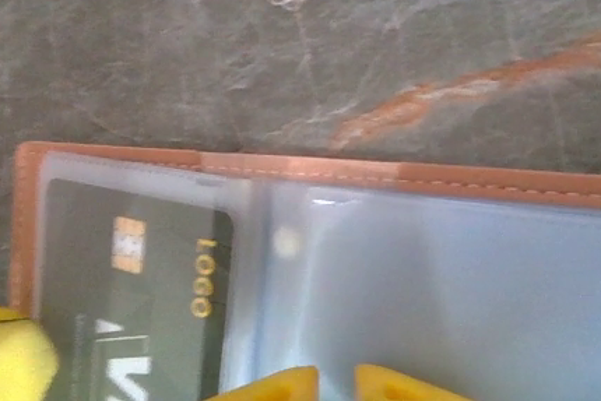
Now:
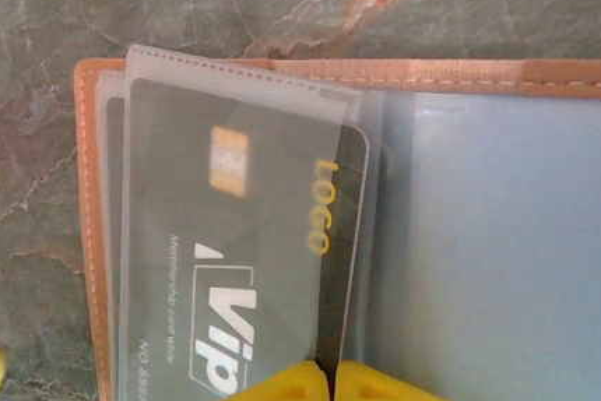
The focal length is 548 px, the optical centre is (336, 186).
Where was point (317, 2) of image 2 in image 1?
[309, 123]
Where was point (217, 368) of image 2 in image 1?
out of view
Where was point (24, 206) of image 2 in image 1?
out of view
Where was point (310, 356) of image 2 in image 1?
moved
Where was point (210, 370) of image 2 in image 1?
out of view
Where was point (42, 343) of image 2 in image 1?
out of view
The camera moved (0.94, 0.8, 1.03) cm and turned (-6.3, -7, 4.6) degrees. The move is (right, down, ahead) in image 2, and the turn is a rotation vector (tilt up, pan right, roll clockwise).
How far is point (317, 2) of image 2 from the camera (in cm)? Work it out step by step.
Same point in image 1: (309, 123)
Lens distortion: small
With the camera's turn undone = (309, 123) rotated by (6.3, 7, -4.6) degrees = (369, 61)
Disparity in y = 61 - 2 = 59 px
Pixels from centre = 61 - 186 = -125 px
Depth = (focal length * move down - pixels from centre * move ahead) / disparity = (548 * 0.8 - (-125) * 1.03) / 59 = (438.4 - (-128.75)) / 59 = 567.15 / 59 = 9.6 cm
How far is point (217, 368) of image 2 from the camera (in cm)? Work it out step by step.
Same point in image 1: out of view, so can't triangulate
Depth: about 10.7 cm
